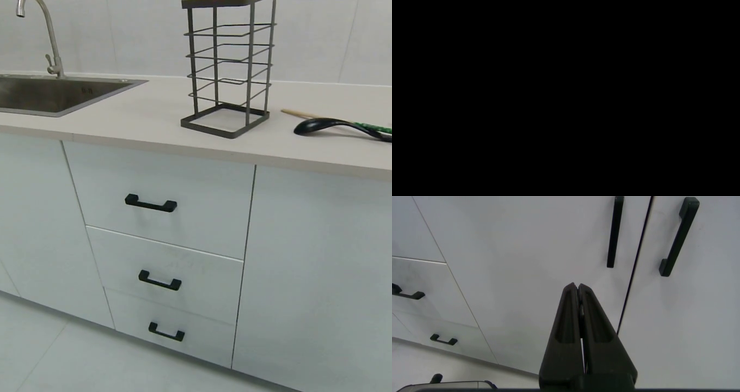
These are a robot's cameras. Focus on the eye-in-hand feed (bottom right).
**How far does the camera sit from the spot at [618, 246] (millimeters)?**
258 millimeters

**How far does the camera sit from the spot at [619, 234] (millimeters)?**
246 millimeters

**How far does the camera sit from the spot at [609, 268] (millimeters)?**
286 millimeters

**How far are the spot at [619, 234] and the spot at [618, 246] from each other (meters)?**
0.019 meters

